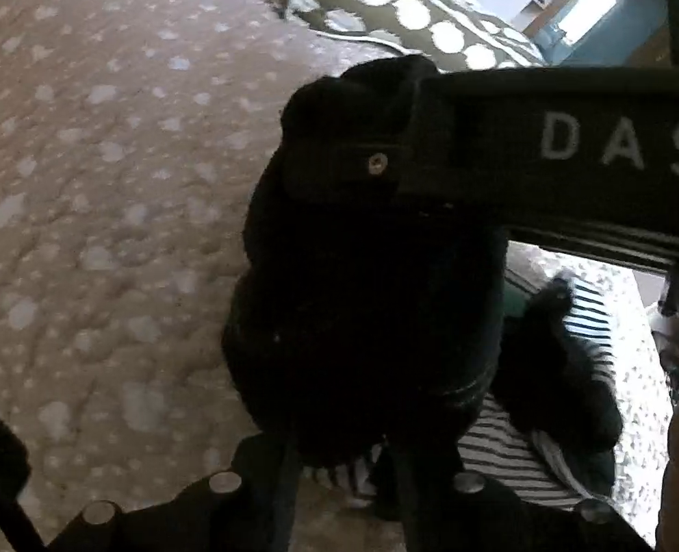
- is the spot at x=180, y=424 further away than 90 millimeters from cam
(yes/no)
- Yes.
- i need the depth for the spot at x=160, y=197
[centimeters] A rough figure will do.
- It's about 18 centimeters away.
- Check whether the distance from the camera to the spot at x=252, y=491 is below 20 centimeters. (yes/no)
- Yes.
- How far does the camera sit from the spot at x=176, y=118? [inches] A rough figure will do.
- The depth is 8 inches.
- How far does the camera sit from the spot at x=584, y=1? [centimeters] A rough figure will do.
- About 221 centimeters.
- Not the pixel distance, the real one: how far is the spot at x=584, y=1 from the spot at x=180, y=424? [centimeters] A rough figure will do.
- Just about 346 centimeters.
